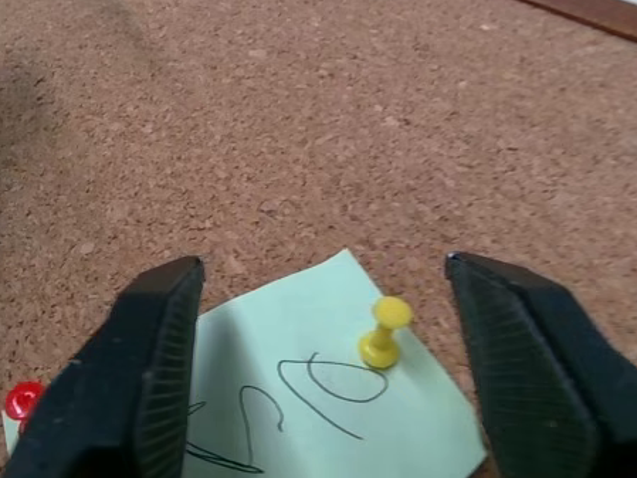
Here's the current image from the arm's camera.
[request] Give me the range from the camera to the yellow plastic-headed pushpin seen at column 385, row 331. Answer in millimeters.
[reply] I'd estimate 102 mm.
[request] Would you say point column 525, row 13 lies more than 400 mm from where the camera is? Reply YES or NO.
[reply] NO
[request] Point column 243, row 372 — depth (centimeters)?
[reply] 10.6 cm, roughly.
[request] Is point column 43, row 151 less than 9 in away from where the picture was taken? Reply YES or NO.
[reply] YES
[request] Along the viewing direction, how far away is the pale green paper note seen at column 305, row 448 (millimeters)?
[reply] The pale green paper note seen at column 305, row 448 sits about 97 mm away.
